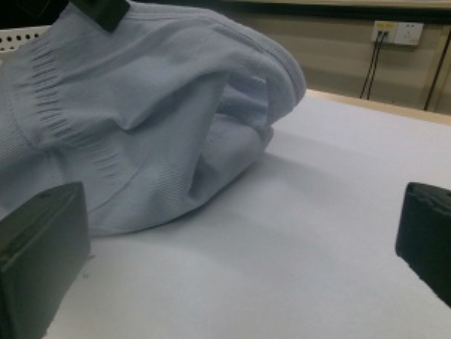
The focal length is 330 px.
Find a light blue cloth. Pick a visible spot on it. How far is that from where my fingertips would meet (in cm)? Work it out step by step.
Where the fingertips would meet: at (238, 190), depth ≈ 11.2 cm
Light blue cloth: at (135, 109), depth ≈ 21.0 cm
Forward = object depth − fingertip depth = 21.0 − 11.2 = 9.8 cm
Right of the fingertips ≈ -5.9 cm
Down from the fingertips ≈ -4.6 cm
Distance = √(forward² + right² + down²) = √(9.8² + (-5.9)² + (-4.6)²) = 12.3 cm
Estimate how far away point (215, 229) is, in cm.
22.4
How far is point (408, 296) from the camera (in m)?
0.174
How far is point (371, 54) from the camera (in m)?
1.336
